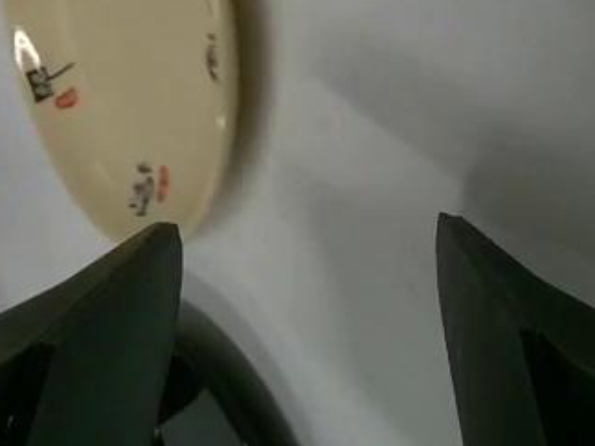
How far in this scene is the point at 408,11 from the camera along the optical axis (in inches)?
5.61

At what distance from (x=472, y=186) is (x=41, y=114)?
0.652 ft

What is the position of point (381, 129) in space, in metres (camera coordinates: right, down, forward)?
(0.019, -0.021, 0.159)

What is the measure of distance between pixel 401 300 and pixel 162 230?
61mm

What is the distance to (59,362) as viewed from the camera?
0.087m

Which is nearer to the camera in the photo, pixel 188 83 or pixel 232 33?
pixel 232 33

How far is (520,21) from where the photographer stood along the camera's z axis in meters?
0.123

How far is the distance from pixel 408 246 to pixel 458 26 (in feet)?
0.172

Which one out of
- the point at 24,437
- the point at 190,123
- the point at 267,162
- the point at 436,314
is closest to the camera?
the point at 24,437

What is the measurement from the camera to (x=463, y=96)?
13.8 cm

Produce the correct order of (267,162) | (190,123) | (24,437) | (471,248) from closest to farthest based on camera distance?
1. (24,437)
2. (471,248)
3. (267,162)
4. (190,123)

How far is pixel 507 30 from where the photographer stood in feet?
0.413

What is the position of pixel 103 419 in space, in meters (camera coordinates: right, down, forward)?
(-0.026, 0.027, 0.104)

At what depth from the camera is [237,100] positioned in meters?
0.188

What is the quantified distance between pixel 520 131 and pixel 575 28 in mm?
22

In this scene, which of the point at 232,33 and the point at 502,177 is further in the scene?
the point at 232,33

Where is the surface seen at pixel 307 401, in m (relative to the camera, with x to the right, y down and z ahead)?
(0.003, 0.051, 0.217)

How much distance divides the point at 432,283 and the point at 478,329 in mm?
54

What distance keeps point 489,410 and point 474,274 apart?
0.065ft

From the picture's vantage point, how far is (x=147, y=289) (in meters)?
0.125

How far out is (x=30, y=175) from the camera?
358mm

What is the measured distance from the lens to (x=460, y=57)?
0.446 feet

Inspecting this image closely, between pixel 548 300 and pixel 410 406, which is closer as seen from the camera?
pixel 548 300
